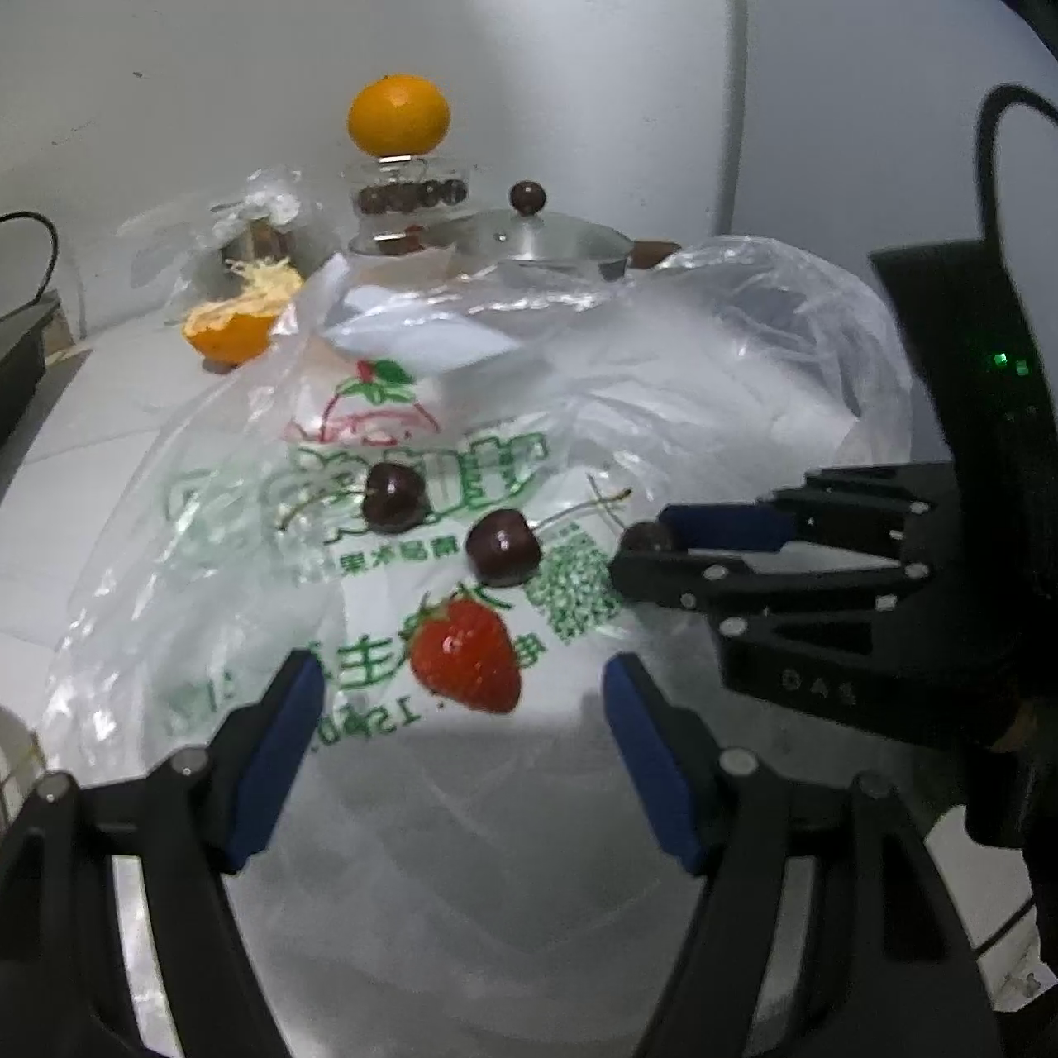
Consider two claims. First: the whole orange seen at column 397, row 114 is farther from the lens than the strawberry seen at column 464, row 655. Second: the strawberry seen at column 464, row 655 is farther from the lens than the whole orange seen at column 397, row 114. Which one is correct, the first claim or the second claim? Answer: the first claim
When the printed plastic bag seen at column 256, row 592 is dragged toward the photo's centre, which side of it trails, left or right? Answer: left
